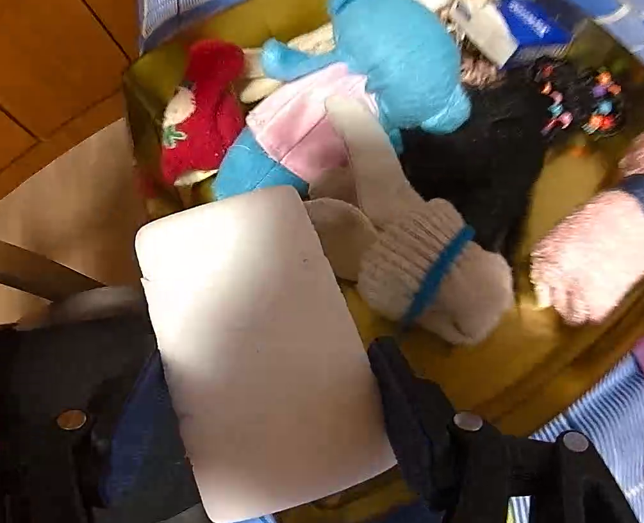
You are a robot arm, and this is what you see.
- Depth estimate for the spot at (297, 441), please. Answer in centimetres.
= 9.7
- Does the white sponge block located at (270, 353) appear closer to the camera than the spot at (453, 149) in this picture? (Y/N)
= Y.
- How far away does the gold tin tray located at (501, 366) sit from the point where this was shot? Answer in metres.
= 0.169
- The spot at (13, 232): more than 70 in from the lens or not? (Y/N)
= N.
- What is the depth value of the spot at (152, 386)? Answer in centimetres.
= 9.3
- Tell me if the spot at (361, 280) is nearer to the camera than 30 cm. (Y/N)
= Y.
